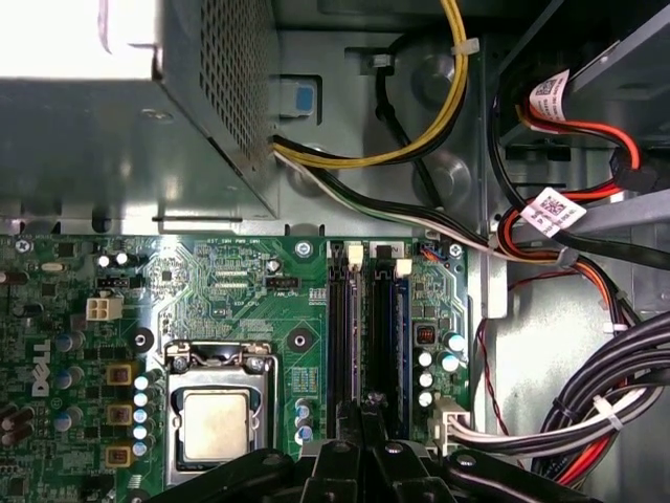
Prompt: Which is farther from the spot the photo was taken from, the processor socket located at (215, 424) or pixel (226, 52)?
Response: The processor socket located at (215, 424).

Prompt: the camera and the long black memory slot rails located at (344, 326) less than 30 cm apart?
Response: Yes.

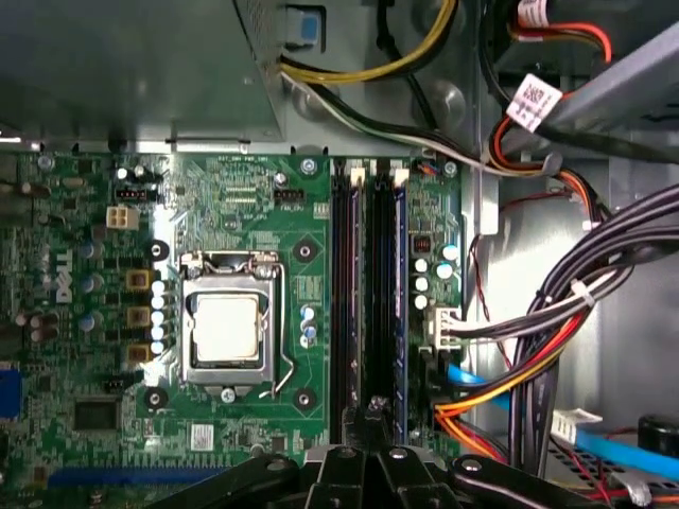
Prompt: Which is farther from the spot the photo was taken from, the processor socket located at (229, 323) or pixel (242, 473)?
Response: The processor socket located at (229, 323).

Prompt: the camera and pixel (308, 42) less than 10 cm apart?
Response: No.

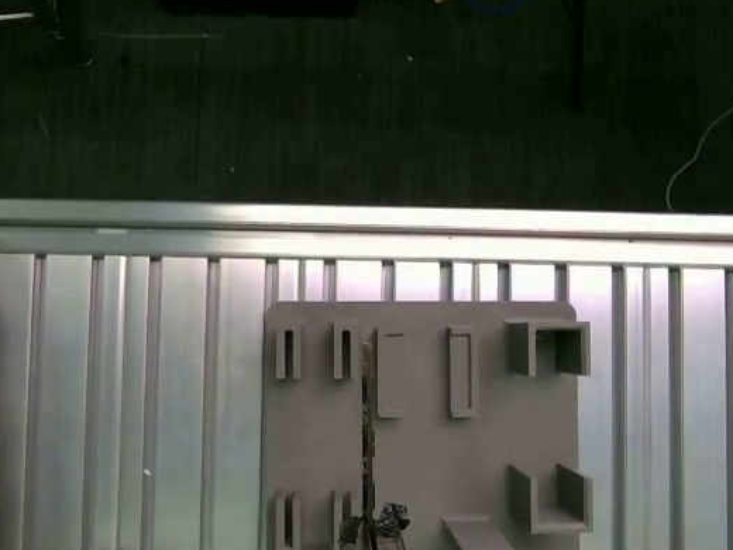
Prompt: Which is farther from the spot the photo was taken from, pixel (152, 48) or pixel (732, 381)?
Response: Pixel (152, 48).

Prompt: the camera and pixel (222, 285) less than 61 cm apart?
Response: Yes.

